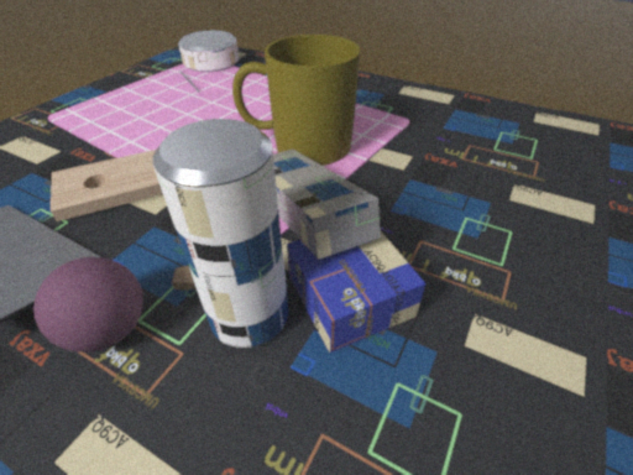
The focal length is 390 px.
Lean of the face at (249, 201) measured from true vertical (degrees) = 0
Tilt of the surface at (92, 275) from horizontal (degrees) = 22
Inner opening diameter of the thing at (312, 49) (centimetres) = 8.1
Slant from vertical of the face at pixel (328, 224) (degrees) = 17
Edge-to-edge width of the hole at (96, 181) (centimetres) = 2.2
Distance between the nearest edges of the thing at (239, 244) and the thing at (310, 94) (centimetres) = 15.3
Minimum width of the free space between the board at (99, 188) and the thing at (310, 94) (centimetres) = 7.1
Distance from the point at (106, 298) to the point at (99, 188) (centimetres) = 16.9
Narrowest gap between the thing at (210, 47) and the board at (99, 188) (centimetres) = 22.2
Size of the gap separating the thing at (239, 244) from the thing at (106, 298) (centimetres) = 3.8
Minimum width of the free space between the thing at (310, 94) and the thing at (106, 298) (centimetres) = 19.5
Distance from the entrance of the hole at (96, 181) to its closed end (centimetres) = 1.0
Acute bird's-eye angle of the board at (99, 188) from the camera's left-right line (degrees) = 25
